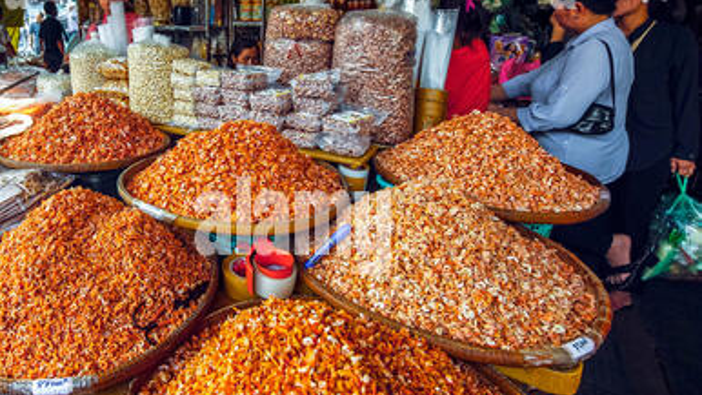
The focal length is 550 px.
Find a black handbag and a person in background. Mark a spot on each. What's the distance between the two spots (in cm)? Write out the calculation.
Black handbag: at (599, 111), depth ≈ 222.2 cm
Person in background: at (575, 95), depth ≈ 218.2 cm
Difference across the image ≈ 12.9 cm
Depth difference = 222.2 − 218.2 = 4.0 cm
Straight-line distance = √(difference across the image² + depth difference²) = √(12.9² + 4.0²) = 13.5 cm
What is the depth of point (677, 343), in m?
2.884
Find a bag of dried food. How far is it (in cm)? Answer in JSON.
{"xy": [379, 68], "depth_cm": 214.0}
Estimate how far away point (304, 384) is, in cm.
116.8
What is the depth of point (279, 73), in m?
2.237
